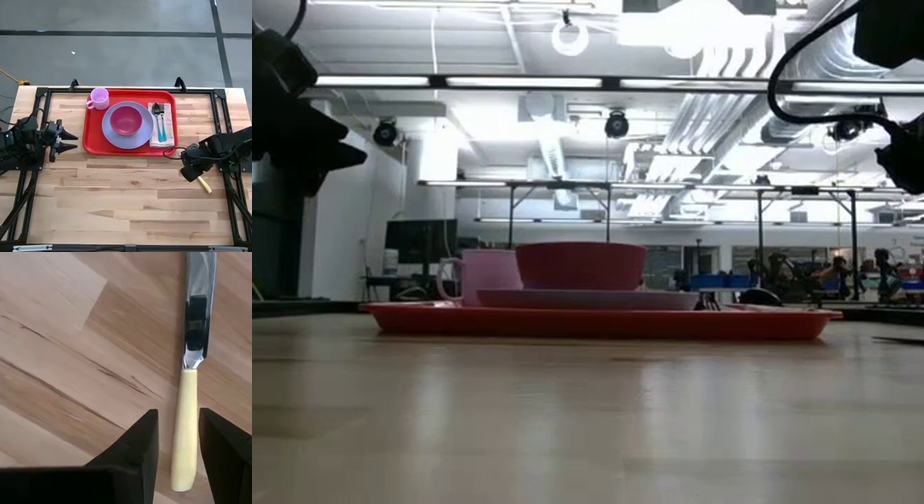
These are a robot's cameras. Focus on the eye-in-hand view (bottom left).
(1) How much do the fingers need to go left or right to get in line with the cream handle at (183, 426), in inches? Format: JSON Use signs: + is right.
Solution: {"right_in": 0.4}
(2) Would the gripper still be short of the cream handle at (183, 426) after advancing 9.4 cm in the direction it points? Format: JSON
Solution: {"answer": false}
